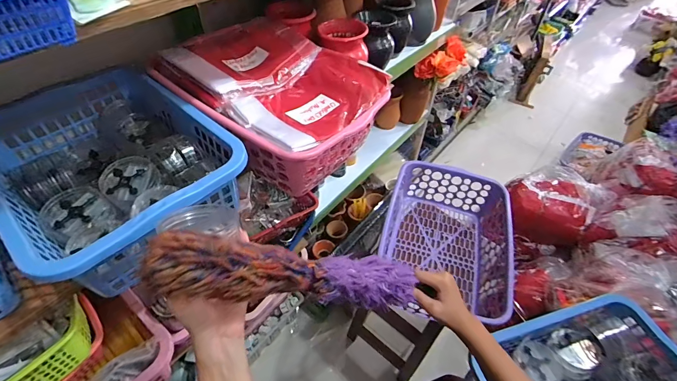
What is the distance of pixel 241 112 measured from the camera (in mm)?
605

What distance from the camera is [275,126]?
23.42 inches

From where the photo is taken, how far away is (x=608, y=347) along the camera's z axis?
27.75 inches

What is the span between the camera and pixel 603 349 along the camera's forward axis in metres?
0.710

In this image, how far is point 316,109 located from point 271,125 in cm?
11.2

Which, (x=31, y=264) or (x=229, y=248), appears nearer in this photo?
(x=229, y=248)

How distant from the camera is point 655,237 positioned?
1.174 m

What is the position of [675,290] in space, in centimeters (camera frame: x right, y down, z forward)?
(104.2, 30.9, 103.4)

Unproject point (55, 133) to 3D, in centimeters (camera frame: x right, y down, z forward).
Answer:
(-54.7, -11.1, 64.8)

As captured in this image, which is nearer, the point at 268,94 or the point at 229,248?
the point at 229,248

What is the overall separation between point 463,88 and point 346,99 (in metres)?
1.623

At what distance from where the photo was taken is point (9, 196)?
496 millimetres

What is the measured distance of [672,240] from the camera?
1153 mm

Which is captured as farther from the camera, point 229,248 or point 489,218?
point 489,218

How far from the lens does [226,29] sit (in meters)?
0.791

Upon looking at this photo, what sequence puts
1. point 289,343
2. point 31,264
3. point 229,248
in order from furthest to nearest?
1. point 289,343
2. point 31,264
3. point 229,248

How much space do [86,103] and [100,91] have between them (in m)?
0.037

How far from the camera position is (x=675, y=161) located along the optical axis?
1.387m

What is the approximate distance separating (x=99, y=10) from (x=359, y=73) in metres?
0.453

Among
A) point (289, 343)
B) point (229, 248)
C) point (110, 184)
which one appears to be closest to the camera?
point (229, 248)

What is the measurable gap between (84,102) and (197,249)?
0.575m

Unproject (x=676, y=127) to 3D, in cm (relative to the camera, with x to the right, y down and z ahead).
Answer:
(153.3, -28.4, 151.8)

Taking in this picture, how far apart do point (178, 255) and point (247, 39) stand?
0.614 metres
